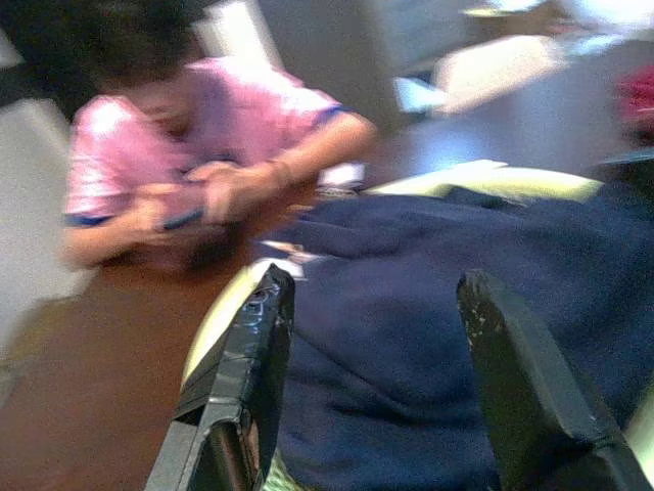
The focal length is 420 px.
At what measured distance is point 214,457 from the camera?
0.205 feet

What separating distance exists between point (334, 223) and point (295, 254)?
0.123 ft

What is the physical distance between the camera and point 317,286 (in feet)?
0.926

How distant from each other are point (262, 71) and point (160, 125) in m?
0.217

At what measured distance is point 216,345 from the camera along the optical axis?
79 millimetres

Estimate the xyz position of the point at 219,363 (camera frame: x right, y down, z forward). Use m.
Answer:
(-0.020, 0.021, 0.074)

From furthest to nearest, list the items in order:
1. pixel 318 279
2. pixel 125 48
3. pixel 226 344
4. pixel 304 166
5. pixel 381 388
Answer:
pixel 304 166, pixel 125 48, pixel 318 279, pixel 381 388, pixel 226 344

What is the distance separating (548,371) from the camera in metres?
0.070

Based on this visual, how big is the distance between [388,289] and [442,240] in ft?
0.155

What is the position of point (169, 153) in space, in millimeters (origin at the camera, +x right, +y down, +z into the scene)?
(-292, -167, 751)

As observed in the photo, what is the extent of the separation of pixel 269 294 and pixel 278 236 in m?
0.251

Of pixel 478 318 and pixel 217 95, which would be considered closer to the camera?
pixel 478 318

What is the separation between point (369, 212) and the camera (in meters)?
0.307

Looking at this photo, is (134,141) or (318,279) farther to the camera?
(134,141)

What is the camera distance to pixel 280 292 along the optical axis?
94 millimetres

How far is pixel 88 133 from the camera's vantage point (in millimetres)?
713

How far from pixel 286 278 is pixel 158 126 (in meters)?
0.679

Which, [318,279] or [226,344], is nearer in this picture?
[226,344]

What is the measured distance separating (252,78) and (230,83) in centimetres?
4.1

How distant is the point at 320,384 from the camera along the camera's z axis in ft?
0.773

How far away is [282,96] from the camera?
750 mm

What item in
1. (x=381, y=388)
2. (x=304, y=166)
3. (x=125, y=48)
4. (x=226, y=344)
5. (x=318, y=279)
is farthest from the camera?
(x=304, y=166)

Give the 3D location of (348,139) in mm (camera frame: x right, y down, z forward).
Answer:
(31, -187, 729)
